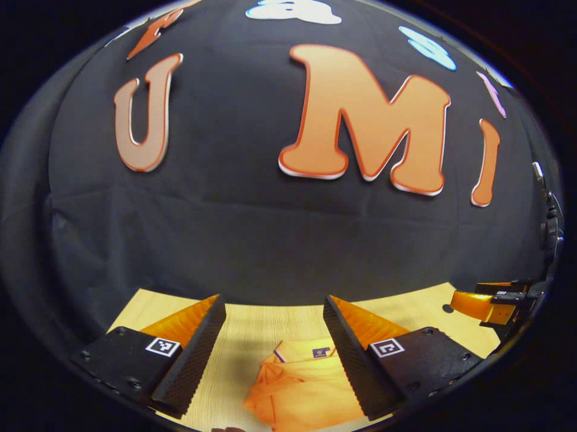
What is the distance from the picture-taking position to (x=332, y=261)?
0.401 meters

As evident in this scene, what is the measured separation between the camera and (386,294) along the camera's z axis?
1.612ft

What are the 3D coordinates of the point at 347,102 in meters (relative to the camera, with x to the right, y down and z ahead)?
(0.098, -0.208, 0.252)

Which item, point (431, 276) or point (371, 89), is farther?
point (431, 276)

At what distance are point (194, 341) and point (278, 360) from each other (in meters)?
0.369

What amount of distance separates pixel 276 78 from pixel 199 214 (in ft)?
1.030

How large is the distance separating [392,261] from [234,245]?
383 millimetres

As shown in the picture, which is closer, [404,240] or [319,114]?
[319,114]

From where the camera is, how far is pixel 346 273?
0.422 metres

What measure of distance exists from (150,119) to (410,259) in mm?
707

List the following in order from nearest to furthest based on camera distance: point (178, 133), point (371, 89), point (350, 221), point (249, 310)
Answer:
1. point (371, 89)
2. point (178, 133)
3. point (350, 221)
4. point (249, 310)

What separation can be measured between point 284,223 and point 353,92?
0.965ft

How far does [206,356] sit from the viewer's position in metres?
0.078

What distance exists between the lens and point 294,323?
0.433m

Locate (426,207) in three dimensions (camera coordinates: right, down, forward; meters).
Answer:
(0.322, -0.024, 0.366)

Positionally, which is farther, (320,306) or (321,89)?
(320,306)

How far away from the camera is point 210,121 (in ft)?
0.885

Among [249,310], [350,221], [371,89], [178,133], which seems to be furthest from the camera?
[249,310]

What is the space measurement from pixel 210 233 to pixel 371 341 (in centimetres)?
34.7

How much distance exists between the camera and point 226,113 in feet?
0.872

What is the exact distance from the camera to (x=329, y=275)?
41.8cm

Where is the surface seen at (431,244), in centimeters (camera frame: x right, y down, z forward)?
(38.9, 8.3, 41.2)

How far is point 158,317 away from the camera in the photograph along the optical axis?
364 mm
